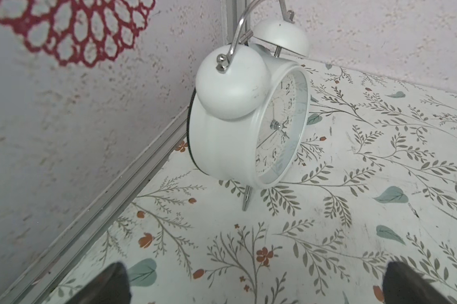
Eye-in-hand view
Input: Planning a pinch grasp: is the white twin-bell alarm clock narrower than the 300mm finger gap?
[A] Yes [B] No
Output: A
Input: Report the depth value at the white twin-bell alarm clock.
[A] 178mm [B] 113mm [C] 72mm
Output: A
